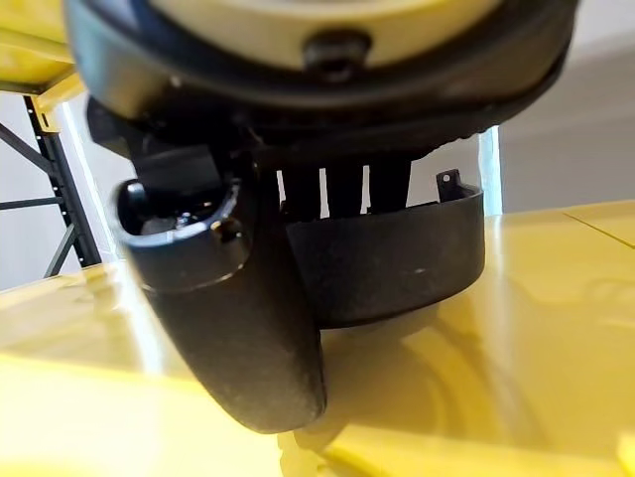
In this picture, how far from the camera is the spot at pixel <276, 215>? 6.4 cm.
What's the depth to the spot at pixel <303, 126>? 5.4 cm.
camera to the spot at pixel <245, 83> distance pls 4.6 cm.
